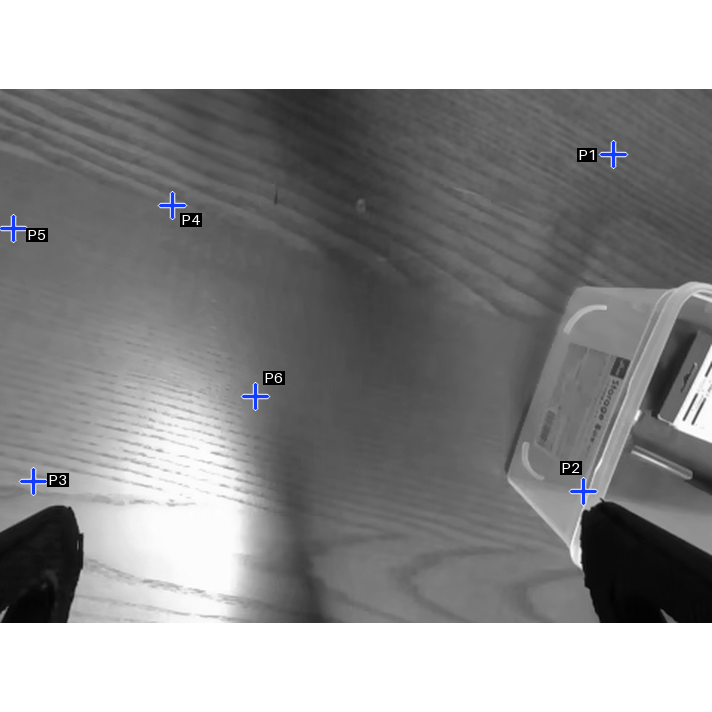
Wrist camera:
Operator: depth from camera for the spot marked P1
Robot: Roughly 0.348 m from the viewpoint.
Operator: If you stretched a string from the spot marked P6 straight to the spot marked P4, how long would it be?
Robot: Just about 0.128 m.
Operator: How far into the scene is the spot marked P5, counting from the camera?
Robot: It's roughly 0.262 m from the lens.
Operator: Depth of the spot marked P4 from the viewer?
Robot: Looks like 0.281 m.
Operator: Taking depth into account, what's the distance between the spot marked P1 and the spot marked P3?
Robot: Around 0.450 m, point to point.
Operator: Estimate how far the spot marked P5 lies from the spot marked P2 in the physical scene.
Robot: Just about 0.358 m.
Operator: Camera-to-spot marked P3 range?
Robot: Roughly 0.293 m from the viewpoint.
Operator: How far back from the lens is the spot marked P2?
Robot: I'd say 0.285 m.
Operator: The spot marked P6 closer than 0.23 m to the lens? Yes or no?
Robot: no
